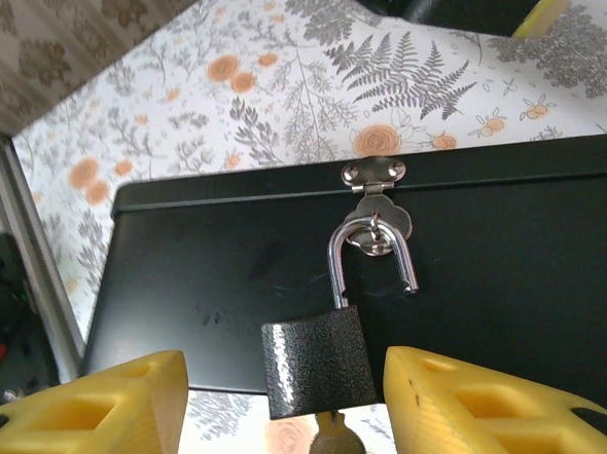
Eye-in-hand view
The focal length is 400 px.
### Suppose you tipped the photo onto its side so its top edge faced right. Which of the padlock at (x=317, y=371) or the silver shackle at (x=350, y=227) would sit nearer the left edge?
the padlock

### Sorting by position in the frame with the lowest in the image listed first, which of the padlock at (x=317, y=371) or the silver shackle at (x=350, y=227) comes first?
the padlock

